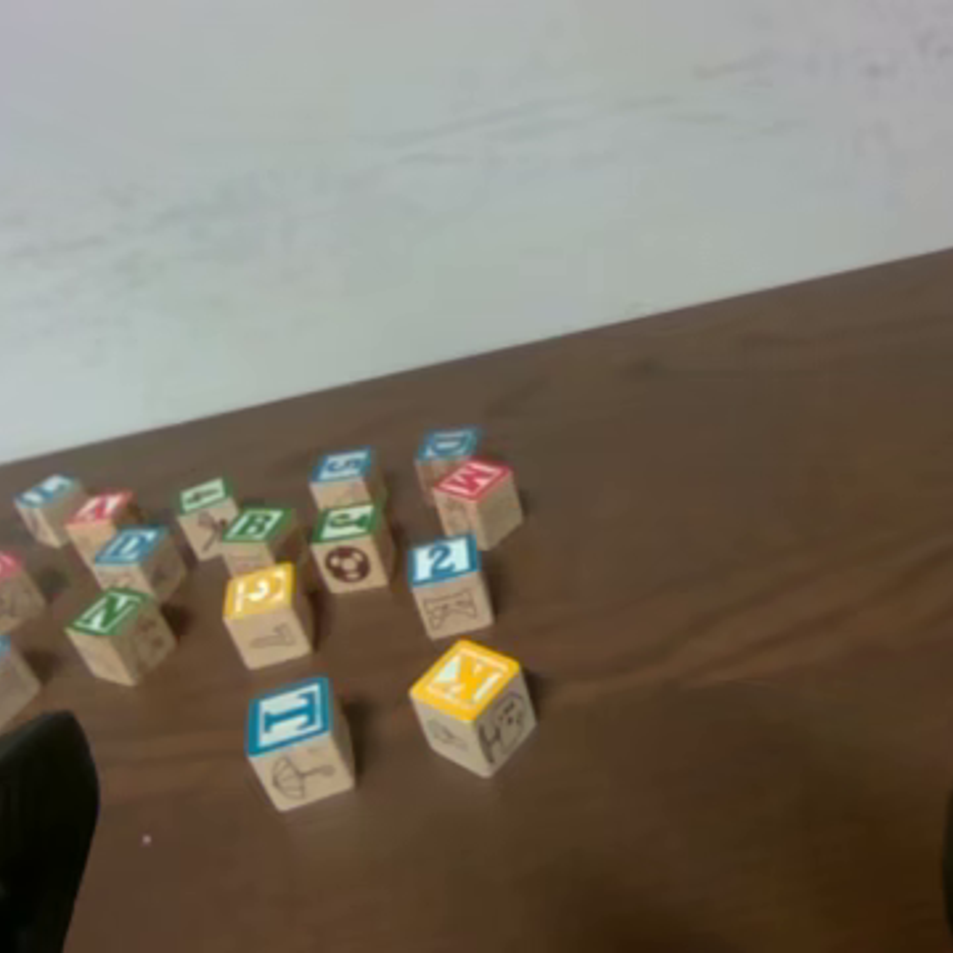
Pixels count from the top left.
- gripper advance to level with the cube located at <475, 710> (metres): 0.157
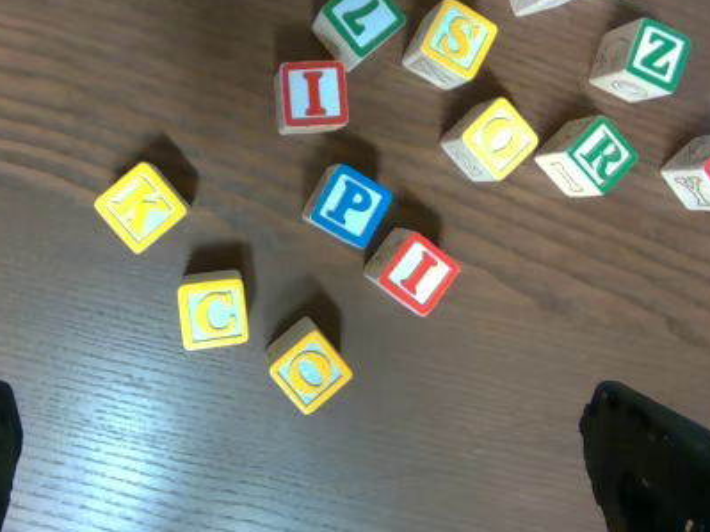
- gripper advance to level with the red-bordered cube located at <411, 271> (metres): 0.161
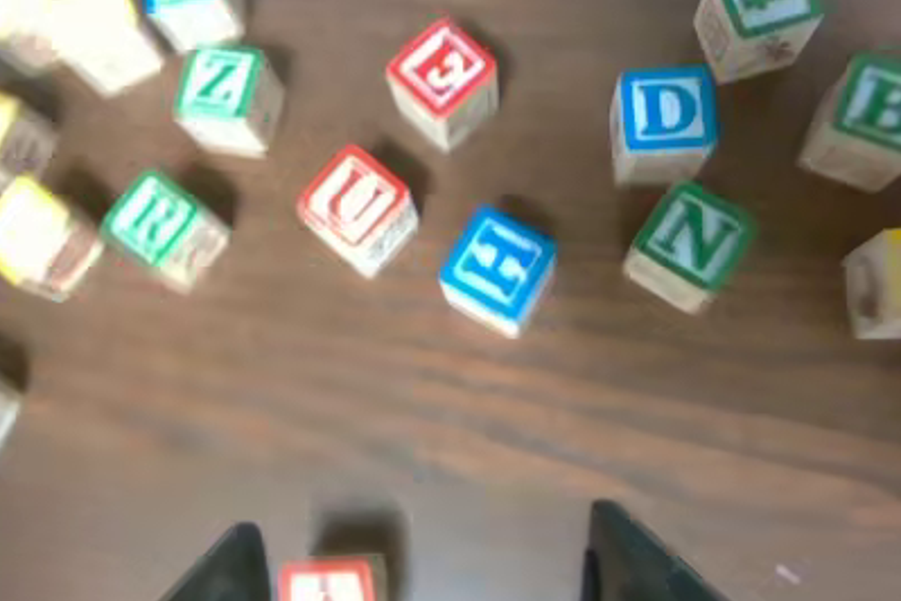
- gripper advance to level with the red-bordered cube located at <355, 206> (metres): 0.177
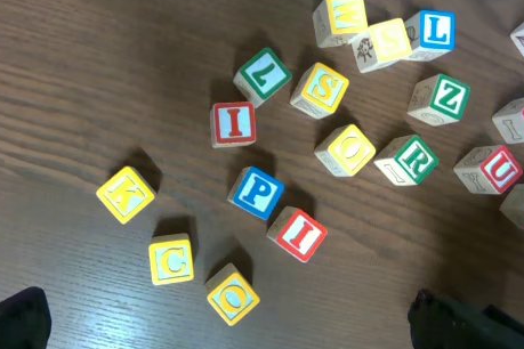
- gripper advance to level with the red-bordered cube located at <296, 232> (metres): 0.160
